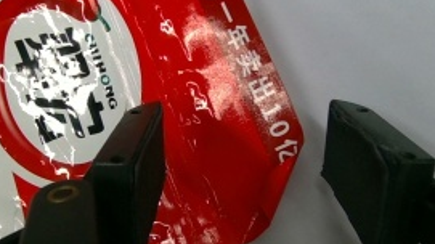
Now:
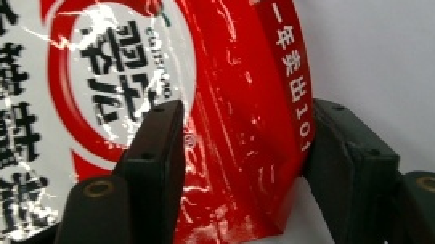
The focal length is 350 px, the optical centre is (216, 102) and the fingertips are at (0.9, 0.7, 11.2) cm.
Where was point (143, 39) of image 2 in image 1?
[83, 47]
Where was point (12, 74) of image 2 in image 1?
out of view
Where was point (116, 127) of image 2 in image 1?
[61, 145]
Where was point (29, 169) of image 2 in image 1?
out of view
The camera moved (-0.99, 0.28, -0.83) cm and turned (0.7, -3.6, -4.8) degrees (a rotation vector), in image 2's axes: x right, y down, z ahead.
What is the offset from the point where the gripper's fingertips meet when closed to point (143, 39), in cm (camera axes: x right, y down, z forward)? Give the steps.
Match in image 1: (83, 47)
Lens distortion: small
With the camera's turn undone = (83, 47) rotated by (-0.7, 3.6, 4.8) degrees = (113, 43)
Parallax in x = 113 - 143 = -30 px
Pixels from centre = 113 - 216 = -103 px
Depth = (focal length * move right - pixels from centre * move ahead) / parallax = (350 * (-0.99) - (-103) * (-0.83)) / (-30) = (-346.5 - 85.49) / (-30) = -431.99 / (-30) = 14.4 cm
Right of the camera = (x - centre x) * depth / focal length = (143 - 216) * 14.4 / 350 = -3.0 cm
Down from the camera = (y - centre y) * depth / focal length = (39 - 102) * 14.4 / 350 = -2.6 cm
From the fingertips = (right, down, depth) - fingertips = (-3.0, -2.6, 14.4) - (0.9, 0.7, 11.2) = (-3.9, -3.3, 3.2) cm
Between the fingers? no
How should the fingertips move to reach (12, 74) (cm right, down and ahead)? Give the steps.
Match in image 1: out of view, so can't triangulate
Depth by eye ~ 14.7 cm
Right of the camera = (x - centre x) * depth / focal length = (12 - 216) * 14.7 / 350 = -8.6 cm
Down from the camera = (y - centre y) * depth / focal length = (74 - 102) * 14.7 / 350 = -1.2 cm
From the fingertips = (right, down, depth) - fingertips = (-8.6, -1.2, 14.7) - (0.9, 0.7, 11.2) = (-9.5, -1.9, 3.5) cm
Between the fingers? no
